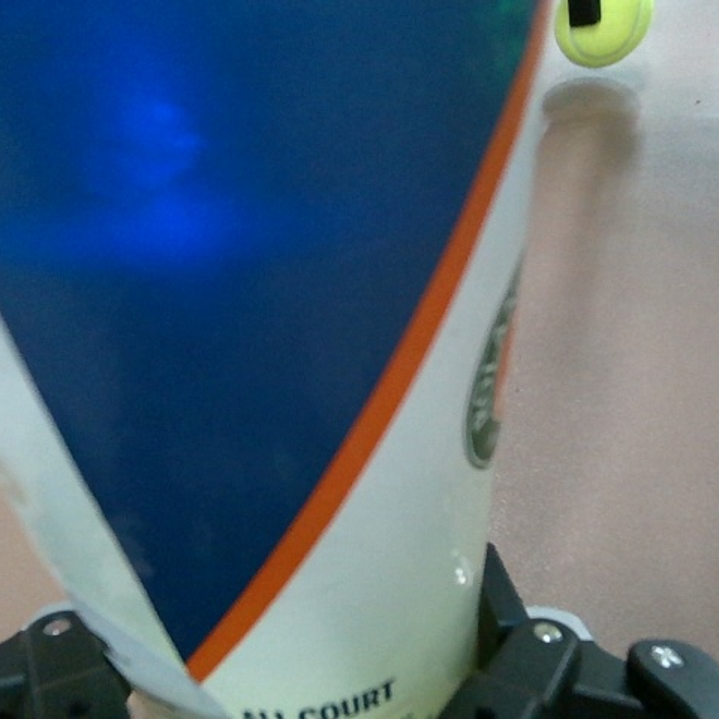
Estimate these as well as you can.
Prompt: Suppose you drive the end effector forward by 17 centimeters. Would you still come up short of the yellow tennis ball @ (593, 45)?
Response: Yes.

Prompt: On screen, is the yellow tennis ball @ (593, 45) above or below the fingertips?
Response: Above.

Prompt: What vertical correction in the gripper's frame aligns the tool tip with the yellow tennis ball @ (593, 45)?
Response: Up by 27.5 centimeters.

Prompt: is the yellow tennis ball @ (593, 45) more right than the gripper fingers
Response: Yes.

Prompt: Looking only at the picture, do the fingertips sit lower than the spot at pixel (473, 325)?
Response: Yes.

